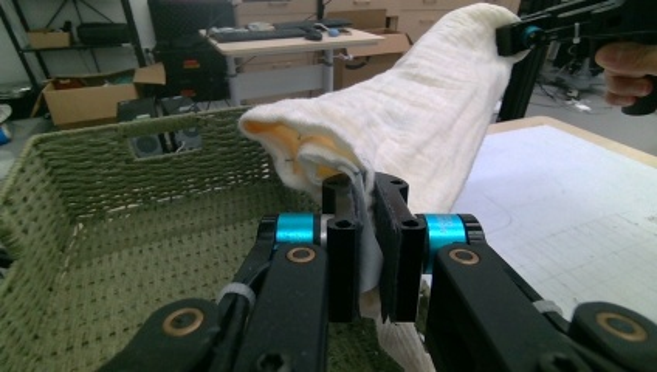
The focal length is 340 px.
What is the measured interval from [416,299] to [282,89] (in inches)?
80.16

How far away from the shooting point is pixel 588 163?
0.569 m

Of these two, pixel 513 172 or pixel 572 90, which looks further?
pixel 572 90

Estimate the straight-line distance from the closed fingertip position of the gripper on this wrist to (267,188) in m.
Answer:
0.377

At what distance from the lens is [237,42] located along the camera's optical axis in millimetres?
1543

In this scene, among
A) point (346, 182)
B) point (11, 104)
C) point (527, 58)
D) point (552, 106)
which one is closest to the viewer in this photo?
point (346, 182)

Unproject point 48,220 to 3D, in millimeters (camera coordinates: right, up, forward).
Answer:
(-284, -35, 337)

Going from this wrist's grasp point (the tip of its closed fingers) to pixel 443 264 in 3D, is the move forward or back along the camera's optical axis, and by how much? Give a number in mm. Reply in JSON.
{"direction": "back", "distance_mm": 45}

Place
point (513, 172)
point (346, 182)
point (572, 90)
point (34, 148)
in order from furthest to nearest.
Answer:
point (572, 90), point (513, 172), point (34, 148), point (346, 182)

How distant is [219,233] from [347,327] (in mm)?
191

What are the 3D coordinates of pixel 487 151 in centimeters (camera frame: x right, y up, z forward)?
(28.4, 6.3, 60.2)

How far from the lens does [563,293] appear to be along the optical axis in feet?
1.100

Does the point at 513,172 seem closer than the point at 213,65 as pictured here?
Yes

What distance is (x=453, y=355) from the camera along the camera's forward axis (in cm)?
6.6

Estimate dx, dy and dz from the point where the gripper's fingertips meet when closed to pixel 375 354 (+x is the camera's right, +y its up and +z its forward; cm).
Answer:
(2.8, -12.7, 15.5)

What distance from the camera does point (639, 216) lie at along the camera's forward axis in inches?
17.55

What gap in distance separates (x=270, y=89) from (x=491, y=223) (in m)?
1.752

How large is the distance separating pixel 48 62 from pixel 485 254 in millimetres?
3398

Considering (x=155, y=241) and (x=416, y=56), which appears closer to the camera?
(x=416, y=56)

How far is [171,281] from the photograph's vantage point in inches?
13.17

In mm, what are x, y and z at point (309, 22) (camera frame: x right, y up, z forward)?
(-110, 904, 1852)

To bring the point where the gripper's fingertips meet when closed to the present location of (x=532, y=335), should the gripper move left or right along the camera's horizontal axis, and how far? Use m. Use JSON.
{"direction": "right", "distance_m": 0.021}

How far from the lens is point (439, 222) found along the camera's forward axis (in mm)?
84

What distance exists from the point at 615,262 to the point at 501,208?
132 mm

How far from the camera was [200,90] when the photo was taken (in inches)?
104.88

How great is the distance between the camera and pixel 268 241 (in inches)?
3.22

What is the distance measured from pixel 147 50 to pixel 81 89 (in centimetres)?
70.7
